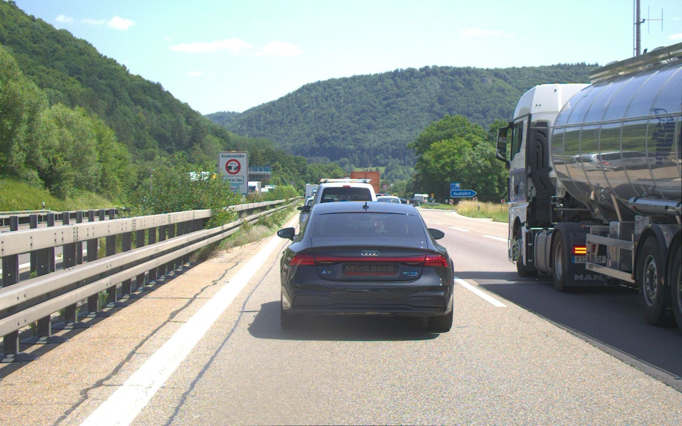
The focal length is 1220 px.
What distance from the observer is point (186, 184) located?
2884 cm

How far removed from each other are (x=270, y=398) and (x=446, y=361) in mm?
2451

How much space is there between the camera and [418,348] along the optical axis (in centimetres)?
1196

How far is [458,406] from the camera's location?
876cm

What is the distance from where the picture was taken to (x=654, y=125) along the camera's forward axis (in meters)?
15.0

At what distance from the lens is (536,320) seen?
14.7 metres

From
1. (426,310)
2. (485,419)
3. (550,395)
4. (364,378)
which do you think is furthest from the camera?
(426,310)

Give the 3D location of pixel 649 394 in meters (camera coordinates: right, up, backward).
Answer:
(2.37, -1.41, -9.27)

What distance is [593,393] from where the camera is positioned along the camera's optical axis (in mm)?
9339

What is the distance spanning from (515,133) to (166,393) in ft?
48.8

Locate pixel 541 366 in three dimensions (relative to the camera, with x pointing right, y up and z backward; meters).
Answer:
(1.79, -1.39, -10.78)

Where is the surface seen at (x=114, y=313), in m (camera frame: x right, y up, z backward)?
(-2.72, -1.27, -14.72)

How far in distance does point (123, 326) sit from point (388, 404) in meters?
5.46

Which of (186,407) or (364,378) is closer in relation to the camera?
(186,407)

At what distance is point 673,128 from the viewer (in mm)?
14234

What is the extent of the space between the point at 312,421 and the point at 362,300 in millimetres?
3935

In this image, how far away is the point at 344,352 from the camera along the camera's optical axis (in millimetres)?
11554

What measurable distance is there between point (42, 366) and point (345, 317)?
306 centimetres

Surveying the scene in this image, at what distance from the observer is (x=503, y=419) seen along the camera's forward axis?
8.24m

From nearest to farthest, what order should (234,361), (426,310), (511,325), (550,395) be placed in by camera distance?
(550,395) → (234,361) → (426,310) → (511,325)

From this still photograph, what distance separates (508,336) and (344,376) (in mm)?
3396

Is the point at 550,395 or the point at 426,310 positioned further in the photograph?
the point at 426,310

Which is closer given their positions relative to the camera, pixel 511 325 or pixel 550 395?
pixel 550 395
